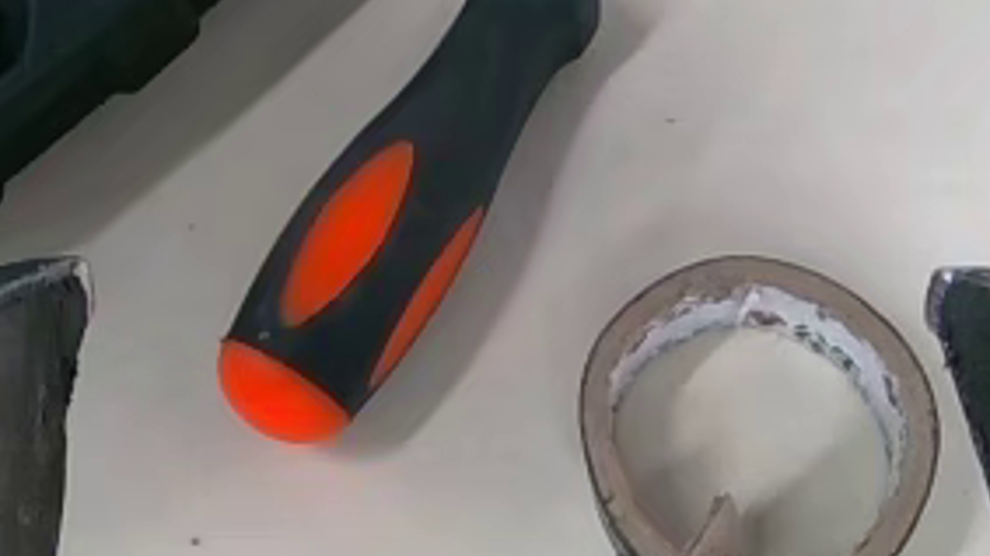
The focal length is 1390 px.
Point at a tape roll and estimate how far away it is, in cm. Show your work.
Location: (739, 291)
Edges: (596, 486), (932, 402)
Size in the image = √((932 - 596)² + (486 - 402)²) = 346 px
Real size ≈ 4.6 cm
Depth = focal length · real size / size in the image = 1390 · 4.6 / 346 = 18.5 cm
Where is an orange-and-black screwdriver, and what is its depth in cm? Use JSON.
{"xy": [358, 274], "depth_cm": 20.6}
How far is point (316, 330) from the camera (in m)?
0.203
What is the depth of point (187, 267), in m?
0.223
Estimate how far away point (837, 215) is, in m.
0.207
